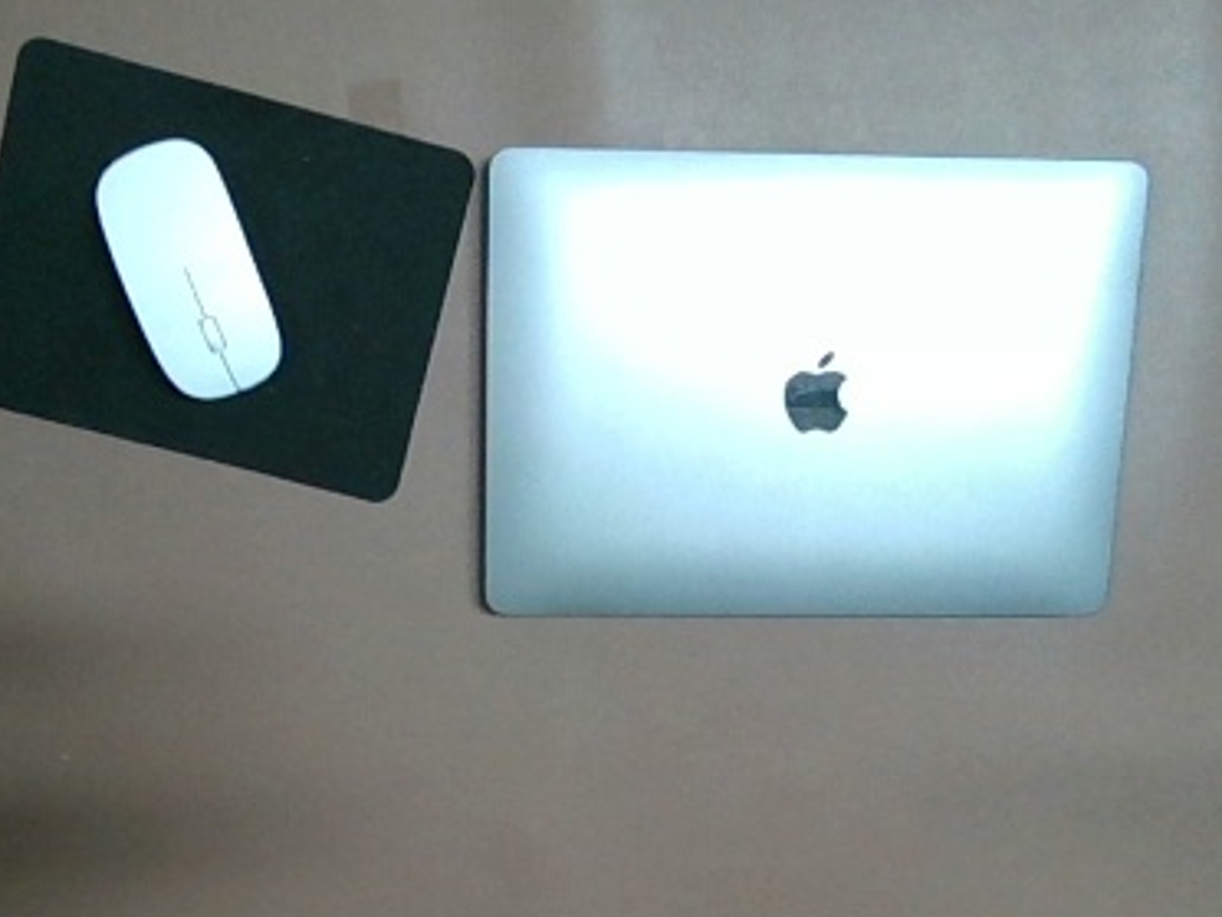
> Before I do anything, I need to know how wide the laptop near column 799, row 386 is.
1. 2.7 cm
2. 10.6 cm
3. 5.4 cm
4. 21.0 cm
4
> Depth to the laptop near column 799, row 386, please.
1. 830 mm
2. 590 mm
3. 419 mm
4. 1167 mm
2
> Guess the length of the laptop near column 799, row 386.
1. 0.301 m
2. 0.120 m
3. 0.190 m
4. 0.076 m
1
